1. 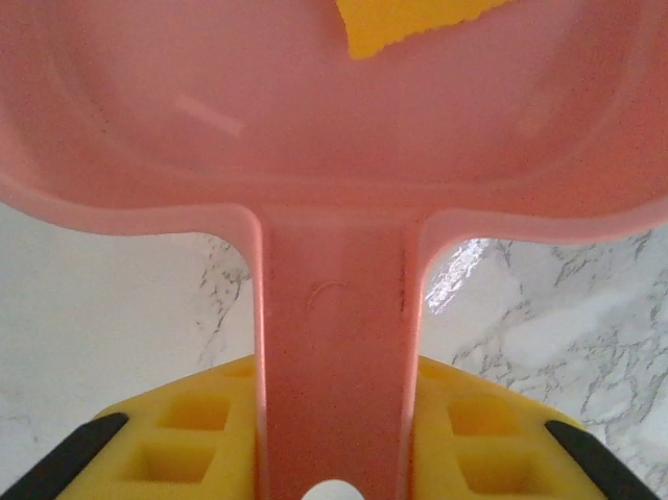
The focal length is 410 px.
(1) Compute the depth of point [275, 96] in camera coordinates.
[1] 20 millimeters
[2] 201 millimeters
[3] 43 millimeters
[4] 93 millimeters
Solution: 4
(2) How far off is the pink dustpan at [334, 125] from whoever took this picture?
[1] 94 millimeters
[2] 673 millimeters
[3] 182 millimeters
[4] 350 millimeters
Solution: 1
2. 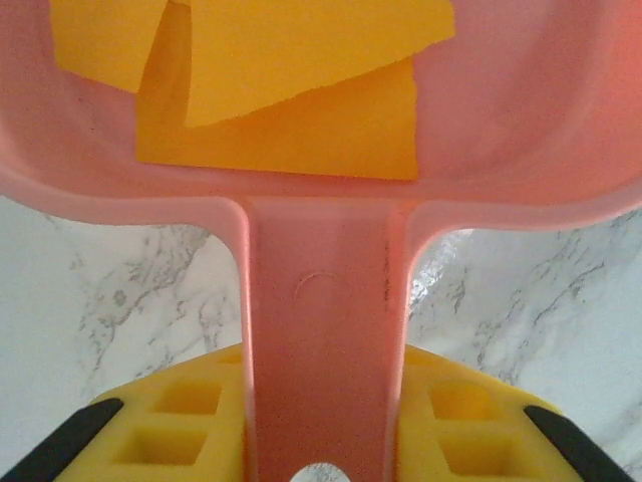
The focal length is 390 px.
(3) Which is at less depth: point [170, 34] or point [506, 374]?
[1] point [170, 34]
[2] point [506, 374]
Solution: 1
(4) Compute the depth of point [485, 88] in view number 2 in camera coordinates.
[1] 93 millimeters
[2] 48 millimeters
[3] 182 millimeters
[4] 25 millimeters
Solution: 1
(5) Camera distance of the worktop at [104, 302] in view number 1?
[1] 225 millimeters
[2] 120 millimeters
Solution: 2
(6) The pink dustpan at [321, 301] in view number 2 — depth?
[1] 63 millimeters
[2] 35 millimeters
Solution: 1
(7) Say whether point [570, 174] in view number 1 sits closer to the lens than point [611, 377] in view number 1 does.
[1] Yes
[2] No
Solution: 1
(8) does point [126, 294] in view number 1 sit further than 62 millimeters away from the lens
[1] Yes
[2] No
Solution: 1
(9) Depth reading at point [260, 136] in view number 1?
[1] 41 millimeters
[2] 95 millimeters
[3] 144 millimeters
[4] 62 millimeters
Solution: 2
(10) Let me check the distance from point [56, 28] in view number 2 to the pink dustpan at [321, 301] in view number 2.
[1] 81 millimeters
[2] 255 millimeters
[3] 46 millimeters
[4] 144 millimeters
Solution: 1
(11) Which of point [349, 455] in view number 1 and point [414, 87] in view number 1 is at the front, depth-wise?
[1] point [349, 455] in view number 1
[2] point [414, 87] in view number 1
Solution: 1
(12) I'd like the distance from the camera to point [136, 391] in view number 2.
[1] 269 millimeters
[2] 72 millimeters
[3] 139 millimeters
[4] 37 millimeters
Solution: 2
